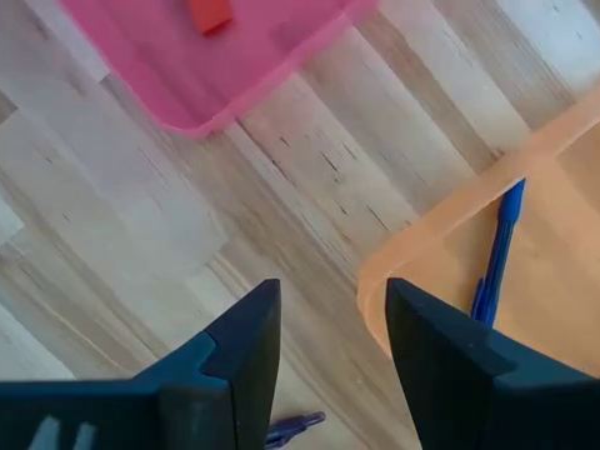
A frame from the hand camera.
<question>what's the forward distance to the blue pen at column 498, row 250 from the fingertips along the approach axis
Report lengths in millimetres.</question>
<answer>135 millimetres more.</answer>
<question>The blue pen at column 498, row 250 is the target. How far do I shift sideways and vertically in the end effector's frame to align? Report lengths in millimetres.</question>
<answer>Go 112 millimetres right and 47 millimetres down.</answer>
